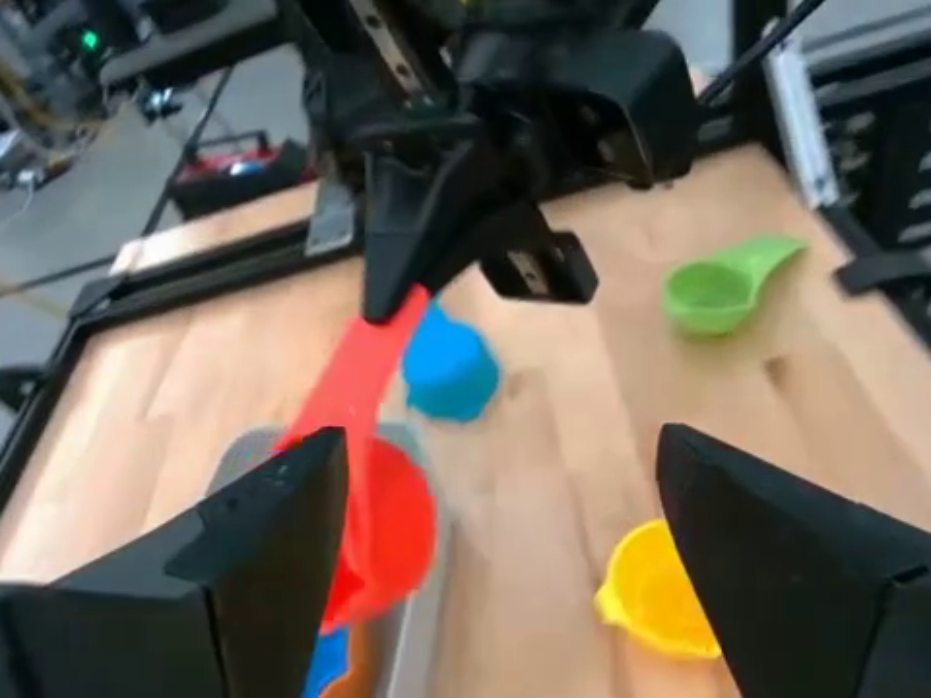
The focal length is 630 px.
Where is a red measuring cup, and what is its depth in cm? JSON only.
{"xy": [388, 522], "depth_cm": 22.6}
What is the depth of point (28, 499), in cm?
54.5
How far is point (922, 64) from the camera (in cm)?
54.1
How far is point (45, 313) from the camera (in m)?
2.670
